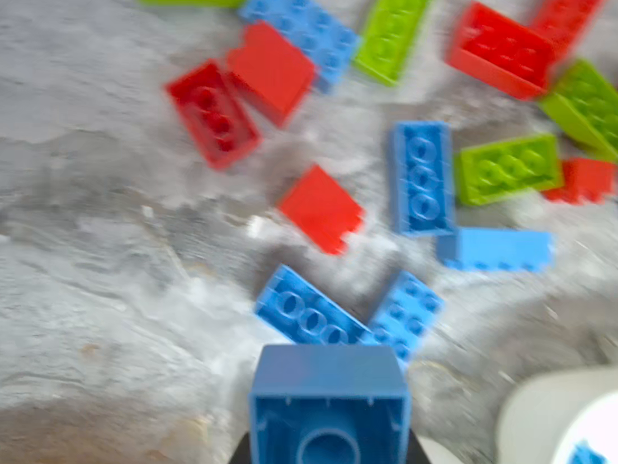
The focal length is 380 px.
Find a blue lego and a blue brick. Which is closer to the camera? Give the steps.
Blue lego: at (331, 395), depth: about 7.4 cm
Blue brick: at (278, 5), depth: about 21.4 cm
Depths: 7.4 < 21.4
Closer: blue lego
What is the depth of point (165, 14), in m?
0.22
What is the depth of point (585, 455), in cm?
26.3
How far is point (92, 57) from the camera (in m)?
0.21
